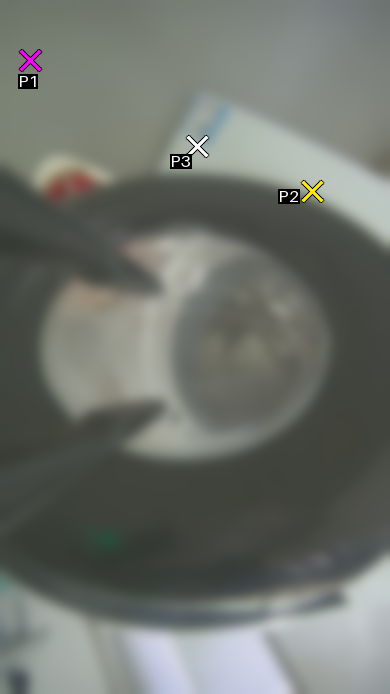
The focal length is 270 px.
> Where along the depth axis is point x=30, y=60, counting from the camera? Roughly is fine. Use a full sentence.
Point x=30, y=60 has a depth from the camera of 40 centimeters.
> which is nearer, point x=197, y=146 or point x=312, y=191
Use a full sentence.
Of point x=197, y=146 and point x=312, y=191, nearest the camera position is point x=312, y=191.
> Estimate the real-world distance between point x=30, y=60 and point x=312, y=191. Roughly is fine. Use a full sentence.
From point x=30, y=60 to point x=312, y=191 it is 50 centimeters.
